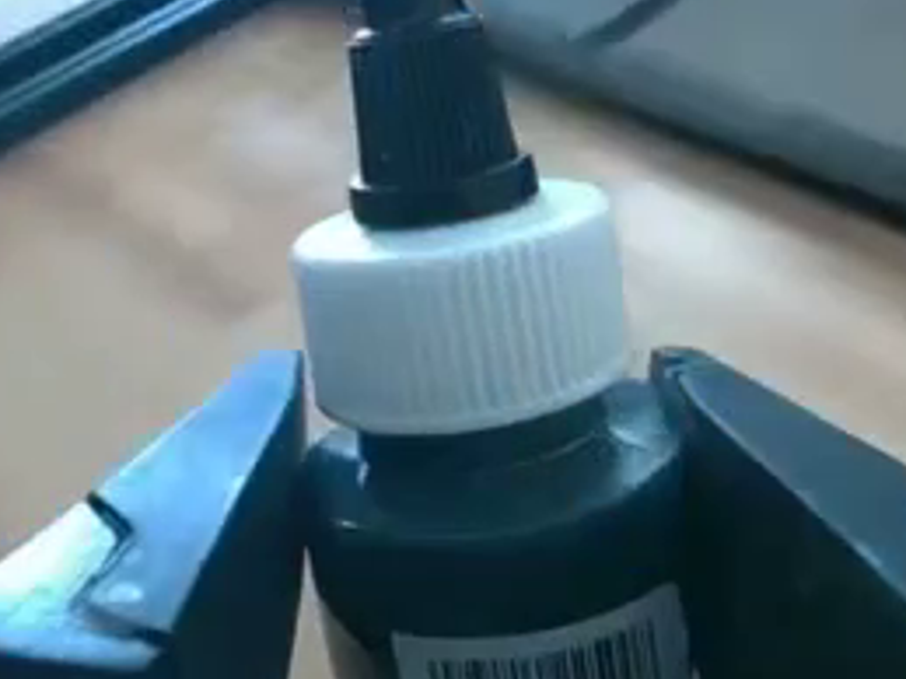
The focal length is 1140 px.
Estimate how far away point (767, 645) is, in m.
0.079
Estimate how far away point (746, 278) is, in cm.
46.7
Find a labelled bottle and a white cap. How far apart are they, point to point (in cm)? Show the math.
Labelled bottle: at (494, 551), depth ≈ 8.6 cm
White cap: at (463, 313), depth ≈ 8.9 cm
Difference across the image ≈ 1.8 cm
Depth difference = 8.9 - 8.6 = 0.3 cm
Total distance = sqrt(difference across the image^2 + depth difference^2) = sqrt(1.8^2 + 0.3^2) = 1.8 cm
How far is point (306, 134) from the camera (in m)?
0.591
